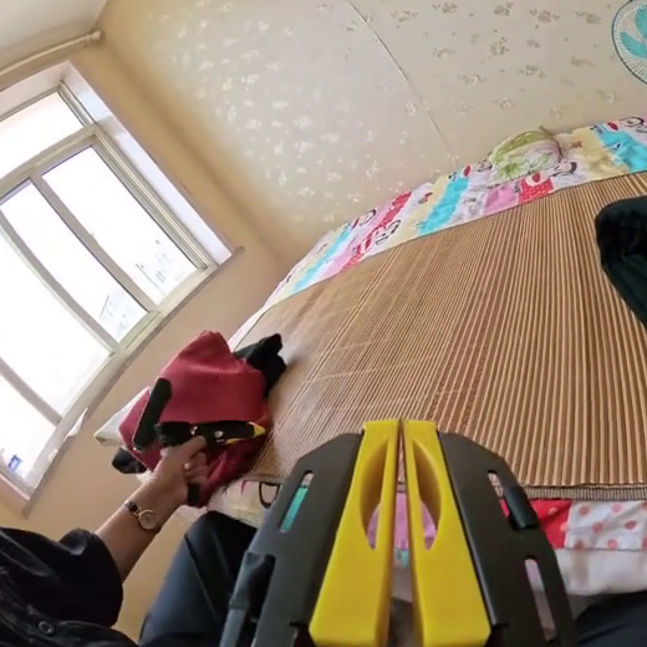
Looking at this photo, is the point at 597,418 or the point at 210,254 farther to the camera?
the point at 210,254

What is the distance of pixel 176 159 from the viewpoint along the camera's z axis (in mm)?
2600

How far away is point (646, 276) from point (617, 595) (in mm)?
427

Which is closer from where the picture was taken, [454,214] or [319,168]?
[454,214]

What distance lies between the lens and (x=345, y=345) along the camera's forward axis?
3.069 ft

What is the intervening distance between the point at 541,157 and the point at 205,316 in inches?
87.28

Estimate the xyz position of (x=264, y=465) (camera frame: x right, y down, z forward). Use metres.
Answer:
(-0.136, 0.296, 0.714)

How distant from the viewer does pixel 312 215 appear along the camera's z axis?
8.535 ft

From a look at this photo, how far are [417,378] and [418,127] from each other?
176.8 centimetres

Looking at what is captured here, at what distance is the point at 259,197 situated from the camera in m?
2.720

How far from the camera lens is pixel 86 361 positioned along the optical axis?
2.149 metres

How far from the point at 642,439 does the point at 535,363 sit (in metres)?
0.207

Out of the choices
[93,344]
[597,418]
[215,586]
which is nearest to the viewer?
[597,418]

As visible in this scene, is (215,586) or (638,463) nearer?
(638,463)

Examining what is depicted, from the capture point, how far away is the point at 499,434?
0.393 metres

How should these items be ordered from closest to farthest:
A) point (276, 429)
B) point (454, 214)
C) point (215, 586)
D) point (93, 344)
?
point (215, 586), point (276, 429), point (454, 214), point (93, 344)

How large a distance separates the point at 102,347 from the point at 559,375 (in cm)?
258.8

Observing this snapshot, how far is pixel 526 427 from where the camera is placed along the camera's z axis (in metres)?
0.374

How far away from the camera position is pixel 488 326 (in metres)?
0.599

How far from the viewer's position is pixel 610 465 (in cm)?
25.9

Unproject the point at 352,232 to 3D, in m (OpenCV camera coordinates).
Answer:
(0.158, -0.548, 2.124)

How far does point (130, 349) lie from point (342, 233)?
1.581m

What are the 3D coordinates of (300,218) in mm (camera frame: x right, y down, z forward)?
(-187, -787, 2672)
